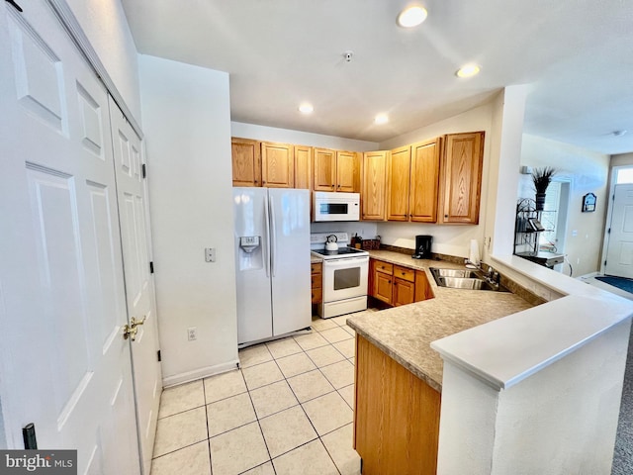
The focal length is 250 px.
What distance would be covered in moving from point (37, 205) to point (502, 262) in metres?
2.81

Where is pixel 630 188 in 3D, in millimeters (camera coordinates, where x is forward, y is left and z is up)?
(4805, -6061, 945)

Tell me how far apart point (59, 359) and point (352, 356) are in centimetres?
234

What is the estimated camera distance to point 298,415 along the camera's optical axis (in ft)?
5.95

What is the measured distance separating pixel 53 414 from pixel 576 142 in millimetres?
6264

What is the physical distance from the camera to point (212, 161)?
206 cm

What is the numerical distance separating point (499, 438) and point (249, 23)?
7.25ft

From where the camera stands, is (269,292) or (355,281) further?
(355,281)

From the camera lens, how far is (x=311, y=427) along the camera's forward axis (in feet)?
5.59

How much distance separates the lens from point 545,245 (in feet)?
13.7

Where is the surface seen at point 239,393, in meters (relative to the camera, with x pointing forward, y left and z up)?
(2.03, 0.62, -1.27)

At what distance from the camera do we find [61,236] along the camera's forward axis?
0.64m

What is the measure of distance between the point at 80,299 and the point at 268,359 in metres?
2.07

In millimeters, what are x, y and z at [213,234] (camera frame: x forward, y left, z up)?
(2111, 877, 29)

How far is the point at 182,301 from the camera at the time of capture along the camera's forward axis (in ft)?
6.73

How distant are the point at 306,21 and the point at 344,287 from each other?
2.80 meters

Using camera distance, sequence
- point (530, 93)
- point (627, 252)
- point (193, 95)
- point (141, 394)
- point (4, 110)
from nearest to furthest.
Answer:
1. point (4, 110)
2. point (141, 394)
3. point (193, 95)
4. point (530, 93)
5. point (627, 252)

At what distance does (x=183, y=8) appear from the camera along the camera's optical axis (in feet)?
4.65

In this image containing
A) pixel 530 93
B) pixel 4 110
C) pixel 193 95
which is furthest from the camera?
pixel 530 93

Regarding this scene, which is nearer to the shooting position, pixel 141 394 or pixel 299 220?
pixel 141 394

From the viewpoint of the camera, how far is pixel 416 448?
100 centimetres

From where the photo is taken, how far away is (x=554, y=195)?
444cm
